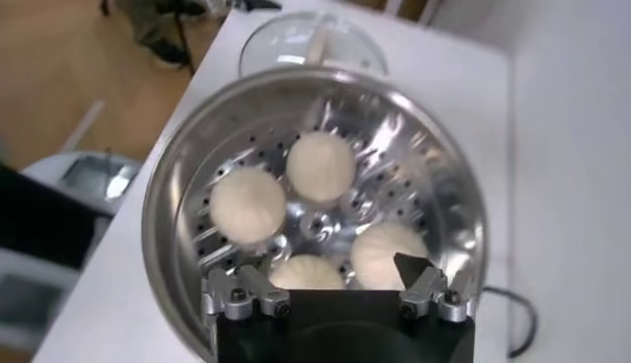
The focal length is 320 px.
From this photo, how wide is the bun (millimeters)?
71
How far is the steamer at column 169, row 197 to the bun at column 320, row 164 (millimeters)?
146
